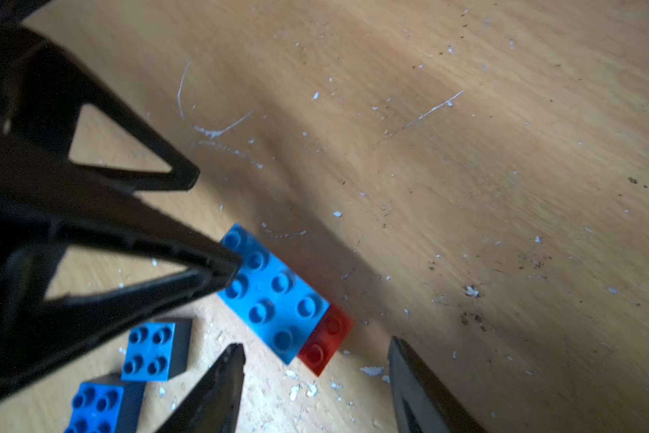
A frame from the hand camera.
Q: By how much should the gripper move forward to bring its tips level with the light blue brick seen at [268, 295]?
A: 0.022 m more.
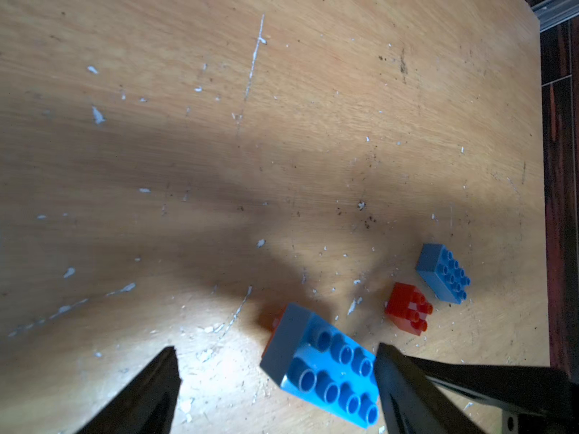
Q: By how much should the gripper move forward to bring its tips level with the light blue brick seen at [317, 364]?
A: 0.009 m more.
